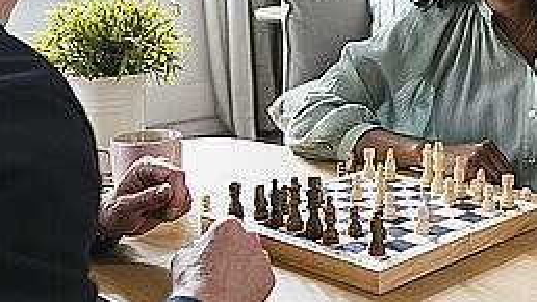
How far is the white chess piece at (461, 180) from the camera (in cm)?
116.8
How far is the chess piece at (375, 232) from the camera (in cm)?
95.4
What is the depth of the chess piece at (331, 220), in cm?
100.3
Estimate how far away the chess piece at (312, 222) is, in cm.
100.9
